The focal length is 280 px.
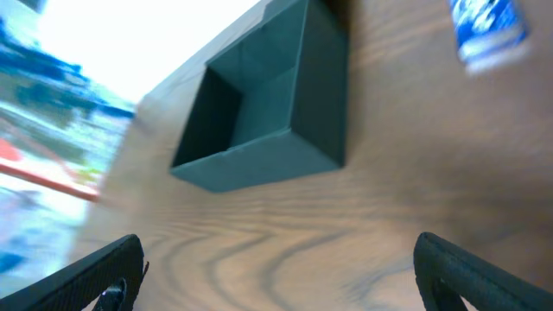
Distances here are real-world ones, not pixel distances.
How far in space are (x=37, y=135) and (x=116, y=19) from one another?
40.2 cm

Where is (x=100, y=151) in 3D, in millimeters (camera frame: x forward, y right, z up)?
(903, -562, 9)

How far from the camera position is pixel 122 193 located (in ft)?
2.265

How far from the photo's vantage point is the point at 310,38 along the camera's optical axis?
0.270 metres

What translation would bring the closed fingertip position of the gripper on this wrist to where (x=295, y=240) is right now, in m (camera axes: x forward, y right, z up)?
(0.169, 0.020, -0.046)

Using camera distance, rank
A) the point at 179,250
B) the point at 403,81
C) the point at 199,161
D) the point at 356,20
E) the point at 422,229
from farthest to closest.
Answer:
1. the point at 179,250
2. the point at 356,20
3. the point at 199,161
4. the point at 403,81
5. the point at 422,229

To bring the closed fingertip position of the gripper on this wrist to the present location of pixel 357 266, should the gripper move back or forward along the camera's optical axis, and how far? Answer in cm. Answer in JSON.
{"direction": "forward", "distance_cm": 11.8}

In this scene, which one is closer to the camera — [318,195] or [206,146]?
[318,195]

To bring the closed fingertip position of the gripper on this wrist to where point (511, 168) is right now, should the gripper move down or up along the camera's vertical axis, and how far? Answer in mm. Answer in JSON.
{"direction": "up", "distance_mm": 26}

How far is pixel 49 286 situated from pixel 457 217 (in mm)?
208

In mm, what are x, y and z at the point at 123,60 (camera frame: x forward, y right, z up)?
(919, -495, 311)

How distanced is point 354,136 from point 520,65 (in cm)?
13.0

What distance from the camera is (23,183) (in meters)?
0.761

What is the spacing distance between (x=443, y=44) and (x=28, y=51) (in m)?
1.045

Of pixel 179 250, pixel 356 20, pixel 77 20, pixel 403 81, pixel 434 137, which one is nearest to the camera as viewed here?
pixel 434 137

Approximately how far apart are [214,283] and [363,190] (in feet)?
0.654

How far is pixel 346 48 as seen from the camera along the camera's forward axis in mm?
329

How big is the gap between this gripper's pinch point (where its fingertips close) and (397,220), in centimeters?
14.6

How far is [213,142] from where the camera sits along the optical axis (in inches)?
15.68

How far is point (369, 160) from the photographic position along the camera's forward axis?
0.247 metres

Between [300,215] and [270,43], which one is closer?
[300,215]

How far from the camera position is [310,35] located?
0.890 feet

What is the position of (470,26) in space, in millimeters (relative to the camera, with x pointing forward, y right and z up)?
(211, 149, 97)

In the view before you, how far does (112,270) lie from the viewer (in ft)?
0.264

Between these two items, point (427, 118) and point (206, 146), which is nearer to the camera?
point (427, 118)

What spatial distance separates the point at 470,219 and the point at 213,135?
1.036 ft

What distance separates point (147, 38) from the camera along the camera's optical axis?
81.9 cm
